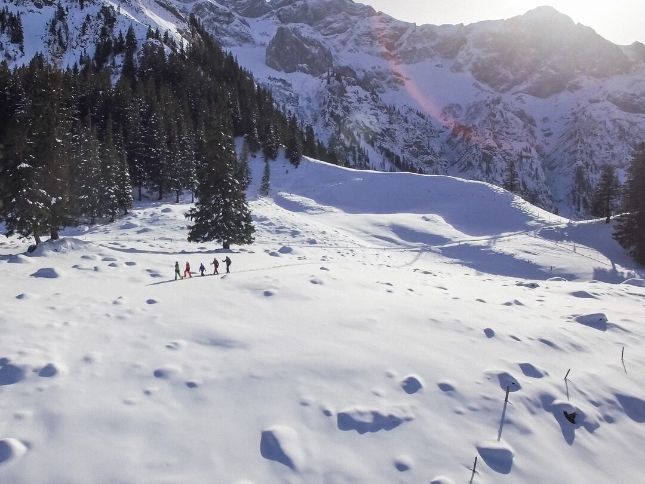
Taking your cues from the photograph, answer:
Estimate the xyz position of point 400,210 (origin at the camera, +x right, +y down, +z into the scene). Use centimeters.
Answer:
(1299, -533, 5981)

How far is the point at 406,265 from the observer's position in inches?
1261

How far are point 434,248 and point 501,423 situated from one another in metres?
35.5

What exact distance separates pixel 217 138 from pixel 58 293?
1906 centimetres

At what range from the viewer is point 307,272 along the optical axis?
19812 millimetres

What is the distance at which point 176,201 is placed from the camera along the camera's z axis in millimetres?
55906

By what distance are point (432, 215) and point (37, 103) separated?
47.2m

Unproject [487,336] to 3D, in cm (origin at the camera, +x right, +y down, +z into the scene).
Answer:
(508, 289, 1103)

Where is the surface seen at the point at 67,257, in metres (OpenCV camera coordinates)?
(-13.96, 0.83, 19.62)

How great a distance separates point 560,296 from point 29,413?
23006 millimetres

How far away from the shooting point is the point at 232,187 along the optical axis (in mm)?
29500

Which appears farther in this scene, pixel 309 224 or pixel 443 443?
pixel 309 224

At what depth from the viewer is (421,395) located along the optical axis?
749 centimetres

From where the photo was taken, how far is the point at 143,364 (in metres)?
7.80

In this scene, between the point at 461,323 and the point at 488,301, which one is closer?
the point at 461,323

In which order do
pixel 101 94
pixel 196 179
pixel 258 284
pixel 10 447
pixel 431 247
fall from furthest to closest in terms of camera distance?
pixel 101 94 > pixel 196 179 > pixel 431 247 > pixel 258 284 > pixel 10 447

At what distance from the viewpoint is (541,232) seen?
46.2 meters

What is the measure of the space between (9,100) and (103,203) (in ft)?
98.7

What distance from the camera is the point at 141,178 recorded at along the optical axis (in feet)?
181

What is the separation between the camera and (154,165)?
54625 millimetres

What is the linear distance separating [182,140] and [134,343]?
2237 inches

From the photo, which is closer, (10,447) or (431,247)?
(10,447)

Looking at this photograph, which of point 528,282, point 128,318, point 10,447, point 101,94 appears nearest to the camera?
point 10,447
